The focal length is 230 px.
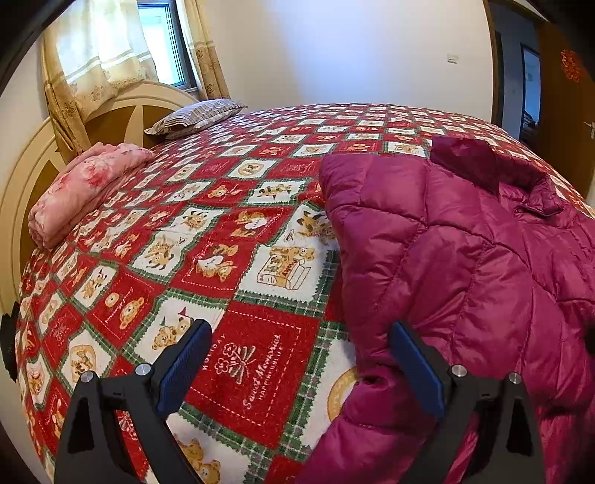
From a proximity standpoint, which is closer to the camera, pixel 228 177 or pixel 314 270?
pixel 314 270

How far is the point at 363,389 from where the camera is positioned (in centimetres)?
11.5

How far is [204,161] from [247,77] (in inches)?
69.72

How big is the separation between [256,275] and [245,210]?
0.427 feet

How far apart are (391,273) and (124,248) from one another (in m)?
0.37

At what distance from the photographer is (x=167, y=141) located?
1108mm

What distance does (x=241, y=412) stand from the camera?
0.400ft

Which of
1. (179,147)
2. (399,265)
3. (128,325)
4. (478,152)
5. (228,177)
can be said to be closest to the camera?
(399,265)

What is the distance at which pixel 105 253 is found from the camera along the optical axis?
0.28m

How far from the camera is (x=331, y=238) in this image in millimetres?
235

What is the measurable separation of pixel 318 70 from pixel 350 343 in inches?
79.67

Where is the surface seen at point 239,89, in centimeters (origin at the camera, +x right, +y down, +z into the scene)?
(-56.0, -152.1, 164.1)

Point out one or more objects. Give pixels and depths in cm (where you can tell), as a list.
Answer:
- pink folded blanket (81,186)
- striped pillow (193,117): 100.7 cm

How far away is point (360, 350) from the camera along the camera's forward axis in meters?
0.13

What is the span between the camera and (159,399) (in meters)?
0.05

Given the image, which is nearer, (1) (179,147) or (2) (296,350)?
(2) (296,350)

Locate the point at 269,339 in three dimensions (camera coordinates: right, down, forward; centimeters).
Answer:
(-2.4, 6.4, 16.3)

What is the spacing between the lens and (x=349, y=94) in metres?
1.50
